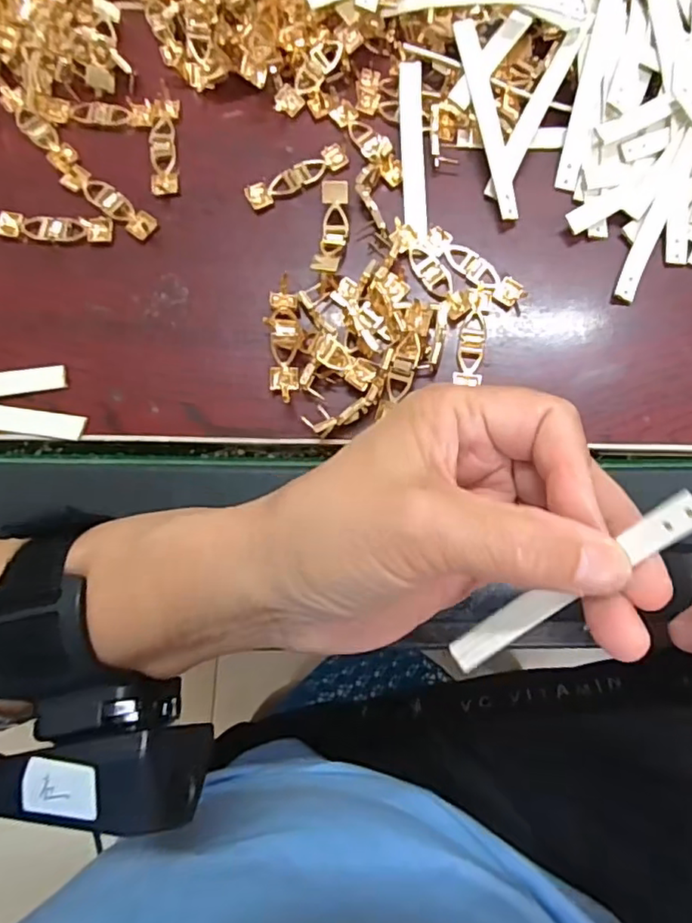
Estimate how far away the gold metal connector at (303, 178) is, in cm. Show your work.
Endpoints: (248, 203), (346, 153)
Physical span ≈ 5.2 cm
Apparent span = √((346 − 248)² + (203 − 153)²) = 110 px
Focal length ≈ 590 px
Distance = focal length × physical span ÷ apparent span = 590 × 5.2 ÷ 110 = 27.9 cm
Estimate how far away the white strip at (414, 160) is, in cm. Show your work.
Endpoints: (408, 61), (415, 233)
Physical span ≈ 8.1 cm
Apparent span = √((415 − 408)² + (233 − 61)²) = 172 px
Distance = focal length × physical span ÷ apparent span = 590 × 8.1 ÷ 172 = 27.8 cm
